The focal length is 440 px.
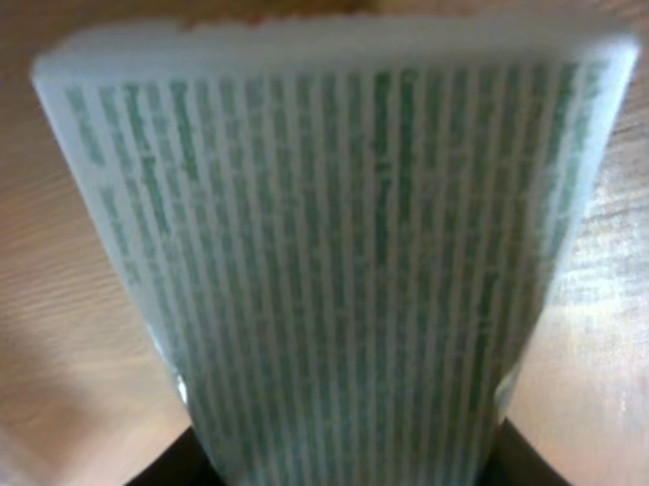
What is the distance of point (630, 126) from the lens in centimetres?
9.2

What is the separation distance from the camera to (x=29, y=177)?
11.8 centimetres

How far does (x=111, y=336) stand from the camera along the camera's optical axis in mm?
152

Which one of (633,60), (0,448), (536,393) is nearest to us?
(633,60)

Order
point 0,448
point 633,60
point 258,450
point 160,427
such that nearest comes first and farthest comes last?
point 258,450, point 633,60, point 160,427, point 0,448

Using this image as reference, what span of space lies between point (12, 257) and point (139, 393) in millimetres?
68

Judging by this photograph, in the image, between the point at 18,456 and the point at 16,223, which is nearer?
the point at 16,223

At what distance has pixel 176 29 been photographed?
3.60 inches

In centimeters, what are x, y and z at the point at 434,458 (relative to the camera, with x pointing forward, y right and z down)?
(6.4, 1.6, 3.2)

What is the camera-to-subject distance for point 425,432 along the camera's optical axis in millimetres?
61

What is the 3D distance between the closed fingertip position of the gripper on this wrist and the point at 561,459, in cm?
12.2

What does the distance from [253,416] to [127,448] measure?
6.71 inches

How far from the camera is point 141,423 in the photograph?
0.18 metres

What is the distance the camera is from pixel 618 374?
135 millimetres

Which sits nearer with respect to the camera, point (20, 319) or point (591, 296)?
point (591, 296)

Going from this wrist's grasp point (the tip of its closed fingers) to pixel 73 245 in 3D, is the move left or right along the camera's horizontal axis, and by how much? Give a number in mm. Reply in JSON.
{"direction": "left", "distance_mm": 75}

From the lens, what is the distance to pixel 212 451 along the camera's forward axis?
64 mm

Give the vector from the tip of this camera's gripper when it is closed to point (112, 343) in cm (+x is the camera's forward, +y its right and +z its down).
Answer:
(5.9, -7.5, 0.1)

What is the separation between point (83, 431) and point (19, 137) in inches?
5.42

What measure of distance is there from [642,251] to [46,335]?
188 millimetres

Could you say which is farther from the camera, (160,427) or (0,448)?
(0,448)

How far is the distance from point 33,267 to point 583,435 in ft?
0.64

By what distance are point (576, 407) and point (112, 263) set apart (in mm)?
157

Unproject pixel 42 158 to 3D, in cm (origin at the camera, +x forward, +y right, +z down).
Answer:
(11.4, -7.3, -2.2)

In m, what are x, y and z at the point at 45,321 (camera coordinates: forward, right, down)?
(0.151, -0.096, 0.027)

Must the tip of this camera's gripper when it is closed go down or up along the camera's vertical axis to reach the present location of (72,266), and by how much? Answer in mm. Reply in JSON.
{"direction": "up", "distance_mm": 27}

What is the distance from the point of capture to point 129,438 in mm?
190
